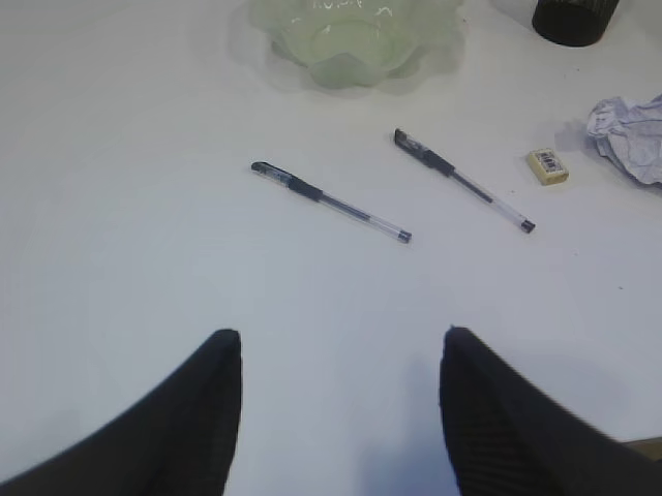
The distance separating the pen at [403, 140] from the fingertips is 0.37 m.
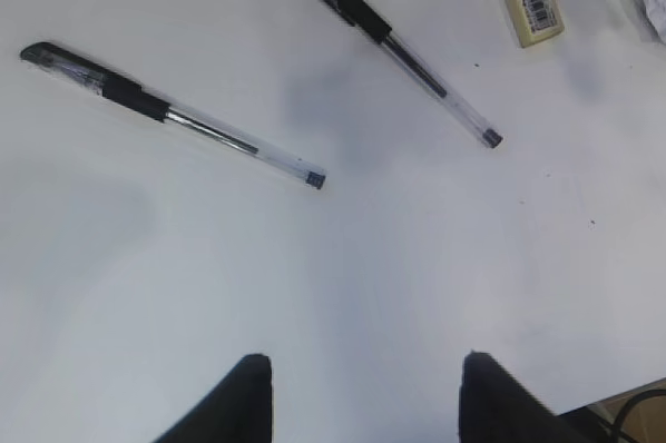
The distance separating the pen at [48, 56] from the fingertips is 0.23 m.
